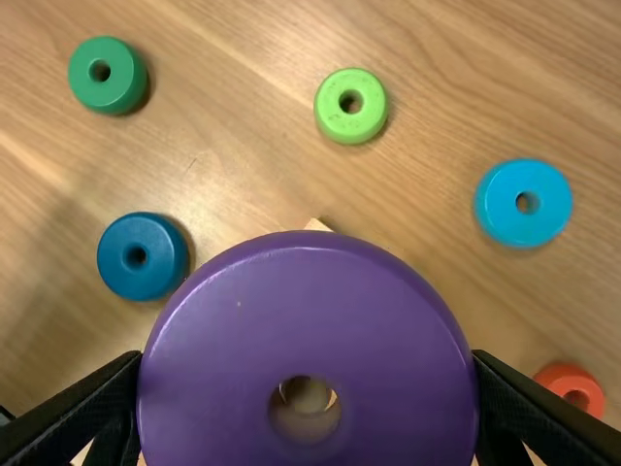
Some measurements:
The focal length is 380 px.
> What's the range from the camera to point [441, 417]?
Point [441, 417] is at a depth of 7.5 cm.
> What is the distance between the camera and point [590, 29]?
In this image, the depth of point [590, 29] is roughly 26.7 cm.
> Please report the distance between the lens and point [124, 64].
Relative to the camera, point [124, 64] sits at a depth of 27.8 cm.
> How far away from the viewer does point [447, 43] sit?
Measured from the camera, point [447, 43] is 27.6 cm away.
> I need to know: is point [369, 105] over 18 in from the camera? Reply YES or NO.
NO.
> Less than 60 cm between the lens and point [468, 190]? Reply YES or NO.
YES.
